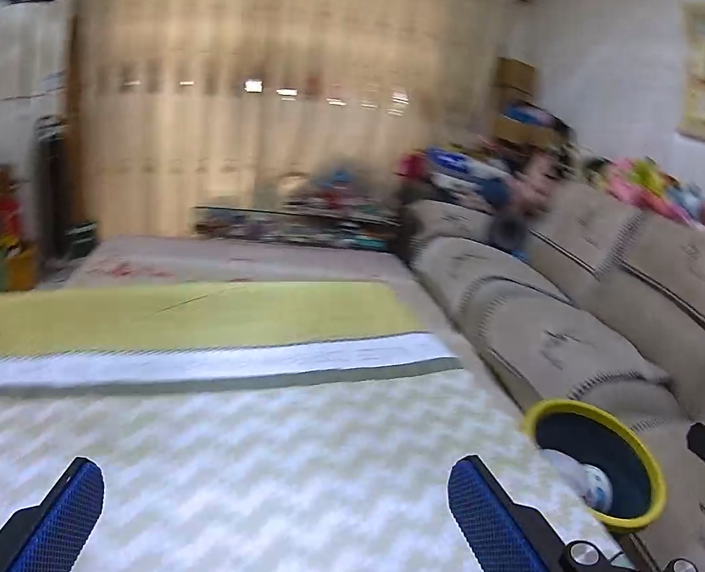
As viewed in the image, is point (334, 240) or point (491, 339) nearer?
point (491, 339)

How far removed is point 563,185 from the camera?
7.178 ft

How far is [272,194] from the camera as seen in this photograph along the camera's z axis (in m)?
2.92

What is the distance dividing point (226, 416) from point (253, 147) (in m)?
2.73

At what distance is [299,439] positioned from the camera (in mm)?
323

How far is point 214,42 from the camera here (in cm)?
240.6

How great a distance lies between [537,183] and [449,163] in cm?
55.4

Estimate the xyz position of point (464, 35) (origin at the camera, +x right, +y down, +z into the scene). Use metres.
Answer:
(0.889, -1.824, 2.654)

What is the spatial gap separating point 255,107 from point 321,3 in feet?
2.91

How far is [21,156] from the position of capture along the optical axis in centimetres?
185.4

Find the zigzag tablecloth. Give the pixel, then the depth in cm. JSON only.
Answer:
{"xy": [171, 501], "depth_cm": 23.7}

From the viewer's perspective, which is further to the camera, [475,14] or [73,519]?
[475,14]

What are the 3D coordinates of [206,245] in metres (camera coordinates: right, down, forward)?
(-0.857, -0.256, 2.441)

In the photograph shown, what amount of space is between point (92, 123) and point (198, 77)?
30.56 inches

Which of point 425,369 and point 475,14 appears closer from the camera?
point 425,369

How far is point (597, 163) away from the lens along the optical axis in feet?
6.70

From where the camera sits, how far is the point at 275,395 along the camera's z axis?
369 mm

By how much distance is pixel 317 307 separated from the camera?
1.696 feet
